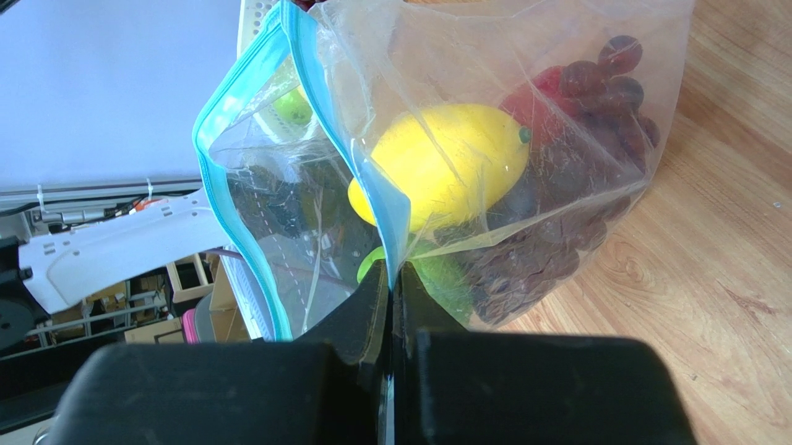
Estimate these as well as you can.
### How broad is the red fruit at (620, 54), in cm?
roughly 2.8 centimeters

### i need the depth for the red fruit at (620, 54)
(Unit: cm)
roughly 25.1 centimeters

